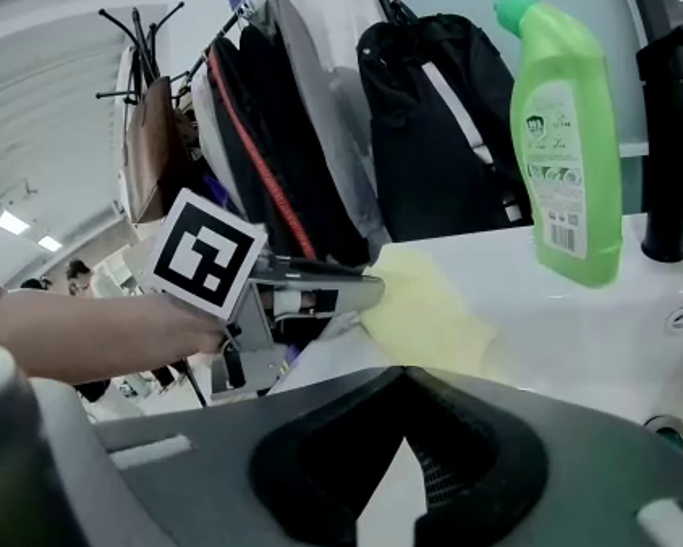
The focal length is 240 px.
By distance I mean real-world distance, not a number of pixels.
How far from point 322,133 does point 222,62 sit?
14.01 inches

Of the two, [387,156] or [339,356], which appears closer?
[339,356]

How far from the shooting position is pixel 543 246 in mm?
176

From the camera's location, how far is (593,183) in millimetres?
99

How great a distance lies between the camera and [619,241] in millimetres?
108

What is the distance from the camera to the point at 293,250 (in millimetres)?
648

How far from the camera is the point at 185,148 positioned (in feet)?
1.73

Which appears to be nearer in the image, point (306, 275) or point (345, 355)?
point (306, 275)

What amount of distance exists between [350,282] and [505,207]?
34.0 cm

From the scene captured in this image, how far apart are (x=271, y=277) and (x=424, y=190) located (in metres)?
0.29

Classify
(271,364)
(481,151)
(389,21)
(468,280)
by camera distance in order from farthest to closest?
(389,21), (481,151), (468,280), (271,364)

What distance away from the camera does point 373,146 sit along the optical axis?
15.78 inches

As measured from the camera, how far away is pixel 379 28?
1.071 ft

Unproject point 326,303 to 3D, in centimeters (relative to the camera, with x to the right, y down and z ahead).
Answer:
(-1.3, 2.5, 20.7)

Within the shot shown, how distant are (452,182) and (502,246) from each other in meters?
0.15

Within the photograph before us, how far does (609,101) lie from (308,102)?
49.5 centimetres

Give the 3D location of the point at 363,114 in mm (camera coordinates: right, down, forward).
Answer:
(34, -359, 488)

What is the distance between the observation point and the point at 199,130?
0.62 meters

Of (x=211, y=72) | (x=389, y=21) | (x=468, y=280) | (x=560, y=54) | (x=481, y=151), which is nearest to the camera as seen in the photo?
(x=560, y=54)

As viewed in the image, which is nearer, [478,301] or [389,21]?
[478,301]

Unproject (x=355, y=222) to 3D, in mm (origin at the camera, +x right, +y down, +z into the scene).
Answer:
(28, -110, 529)

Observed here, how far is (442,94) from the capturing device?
359 mm

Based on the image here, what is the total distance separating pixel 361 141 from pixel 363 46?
0.21 m
